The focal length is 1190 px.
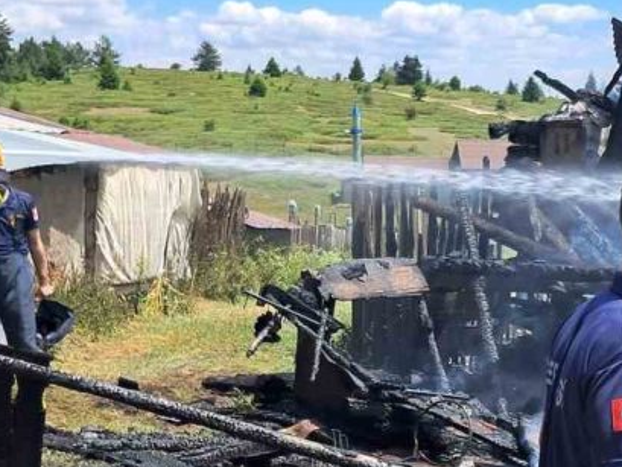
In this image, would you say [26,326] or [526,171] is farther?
[526,171]

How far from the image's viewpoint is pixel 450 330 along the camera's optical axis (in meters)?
10.6

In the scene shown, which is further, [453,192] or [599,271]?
[453,192]

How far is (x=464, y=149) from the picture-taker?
28.7 meters

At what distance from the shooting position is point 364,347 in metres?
10.7

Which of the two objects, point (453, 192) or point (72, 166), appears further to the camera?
point (72, 166)

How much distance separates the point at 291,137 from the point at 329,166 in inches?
1012

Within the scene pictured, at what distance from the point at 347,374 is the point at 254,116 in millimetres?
37078

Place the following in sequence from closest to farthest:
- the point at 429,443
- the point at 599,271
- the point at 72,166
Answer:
the point at 429,443, the point at 599,271, the point at 72,166

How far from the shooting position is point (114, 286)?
14.5 metres

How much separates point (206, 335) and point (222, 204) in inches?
143

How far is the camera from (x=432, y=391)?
9.03 metres

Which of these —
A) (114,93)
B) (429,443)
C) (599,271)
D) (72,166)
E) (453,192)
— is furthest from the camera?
(114,93)

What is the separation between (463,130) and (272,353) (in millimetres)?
34559

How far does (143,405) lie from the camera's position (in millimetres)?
5455

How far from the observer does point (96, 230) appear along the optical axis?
14508 mm

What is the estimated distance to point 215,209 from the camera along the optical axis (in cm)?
1644

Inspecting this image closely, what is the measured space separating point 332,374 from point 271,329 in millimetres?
572

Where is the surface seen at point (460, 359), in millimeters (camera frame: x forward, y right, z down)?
(10590, 1346, 1139)

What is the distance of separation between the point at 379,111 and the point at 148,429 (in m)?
41.6

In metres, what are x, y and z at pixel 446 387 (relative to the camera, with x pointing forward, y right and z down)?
(10.18, 1.18, 1.33)

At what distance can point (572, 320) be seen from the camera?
8.54 ft

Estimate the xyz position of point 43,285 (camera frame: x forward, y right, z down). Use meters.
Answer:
(8.54, -1.87, 0.37)
